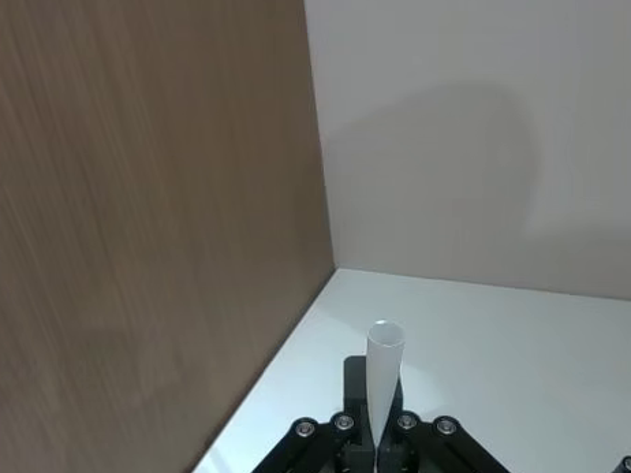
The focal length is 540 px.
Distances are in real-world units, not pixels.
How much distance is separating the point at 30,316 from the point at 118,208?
9.6 centimetres

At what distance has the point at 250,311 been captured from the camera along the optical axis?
591 millimetres

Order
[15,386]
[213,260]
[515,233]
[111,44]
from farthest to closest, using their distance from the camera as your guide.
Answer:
[515,233], [213,260], [111,44], [15,386]

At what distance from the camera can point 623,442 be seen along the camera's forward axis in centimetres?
47.3

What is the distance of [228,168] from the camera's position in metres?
0.525

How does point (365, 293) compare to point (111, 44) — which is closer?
point (111, 44)

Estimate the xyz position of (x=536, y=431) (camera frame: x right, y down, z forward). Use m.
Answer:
(0.212, 0.187, 0.496)

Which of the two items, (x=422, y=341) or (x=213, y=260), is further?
(x=422, y=341)

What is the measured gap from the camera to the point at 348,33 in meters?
0.630

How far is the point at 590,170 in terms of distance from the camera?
1.974 ft

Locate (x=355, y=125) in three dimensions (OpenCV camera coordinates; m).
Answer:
(0.052, -0.141, 0.686)

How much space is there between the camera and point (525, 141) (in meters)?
0.614

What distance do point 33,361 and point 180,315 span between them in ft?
0.480

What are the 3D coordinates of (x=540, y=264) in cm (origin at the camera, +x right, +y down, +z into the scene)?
(29.5, 3.7, 68.7)

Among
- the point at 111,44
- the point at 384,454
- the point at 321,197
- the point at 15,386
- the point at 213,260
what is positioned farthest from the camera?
the point at 321,197

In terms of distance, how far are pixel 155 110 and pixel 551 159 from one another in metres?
0.440

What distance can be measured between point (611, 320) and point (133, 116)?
58.2cm

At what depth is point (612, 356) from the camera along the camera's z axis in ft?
1.897

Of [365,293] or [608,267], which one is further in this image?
[365,293]

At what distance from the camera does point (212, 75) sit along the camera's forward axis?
0.485 metres

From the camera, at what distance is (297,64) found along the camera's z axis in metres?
0.634

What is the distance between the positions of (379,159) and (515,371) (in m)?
0.310

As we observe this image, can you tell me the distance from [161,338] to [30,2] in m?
0.258
